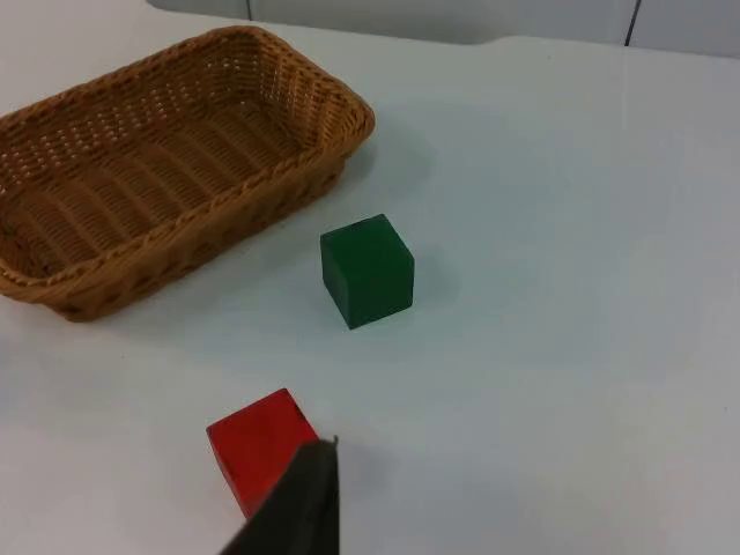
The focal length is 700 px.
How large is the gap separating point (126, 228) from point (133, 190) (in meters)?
0.043

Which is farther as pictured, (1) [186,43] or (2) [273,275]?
(1) [186,43]

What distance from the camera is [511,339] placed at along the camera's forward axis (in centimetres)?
47.4

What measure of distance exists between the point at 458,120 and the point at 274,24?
0.798 feet

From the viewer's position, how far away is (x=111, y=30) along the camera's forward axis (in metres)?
0.729

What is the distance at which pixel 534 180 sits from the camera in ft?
1.889

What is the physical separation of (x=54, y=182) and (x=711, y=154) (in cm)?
53.4

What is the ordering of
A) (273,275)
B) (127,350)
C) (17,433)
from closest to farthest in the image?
(17,433) → (127,350) → (273,275)

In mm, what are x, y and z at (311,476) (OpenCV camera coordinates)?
(-8, 26, 101)

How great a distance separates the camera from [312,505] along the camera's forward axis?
0.093 meters

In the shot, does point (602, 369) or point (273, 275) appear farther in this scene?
point (273, 275)

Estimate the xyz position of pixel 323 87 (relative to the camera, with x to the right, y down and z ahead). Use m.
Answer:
(-0.036, -0.166, 0.558)

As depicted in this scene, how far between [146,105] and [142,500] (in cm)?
33.0

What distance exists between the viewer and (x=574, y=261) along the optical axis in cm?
51.8

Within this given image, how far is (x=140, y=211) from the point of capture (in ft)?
1.776

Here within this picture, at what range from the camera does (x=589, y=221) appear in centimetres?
54.5

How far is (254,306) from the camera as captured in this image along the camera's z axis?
0.495 m

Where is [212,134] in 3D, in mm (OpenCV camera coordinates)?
(-133, -139, 600)

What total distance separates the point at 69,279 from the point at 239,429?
0.472 ft

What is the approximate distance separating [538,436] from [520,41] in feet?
1.459

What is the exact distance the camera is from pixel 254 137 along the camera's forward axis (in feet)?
1.961

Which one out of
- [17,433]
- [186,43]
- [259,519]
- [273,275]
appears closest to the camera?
[259,519]

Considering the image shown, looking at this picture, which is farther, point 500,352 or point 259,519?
point 500,352
